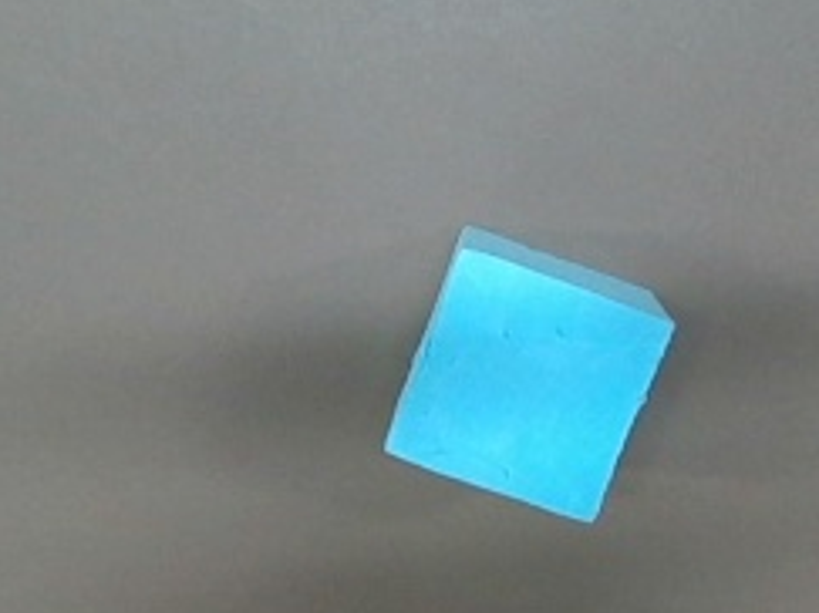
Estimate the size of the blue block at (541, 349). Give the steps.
Actual size ≈ 6.4 cm
Endpoints: (490, 491), (572, 266)
Size in the image = sqrt((572 - 490)^2 + (491 - 266)^2) = 239 px
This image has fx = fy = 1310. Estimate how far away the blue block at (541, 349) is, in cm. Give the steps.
Distance from the camera = focal length * actual size / size in the image = 1310 * 6.4 / 239 = 35.1 cm
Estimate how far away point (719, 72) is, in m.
0.39
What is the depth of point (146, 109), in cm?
38.5
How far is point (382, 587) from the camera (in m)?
0.42
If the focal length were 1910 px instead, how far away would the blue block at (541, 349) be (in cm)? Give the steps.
Distance from the camera = focal length * actual size / size in the image = 1910 * 6.4 / 239 = 51.1 cm
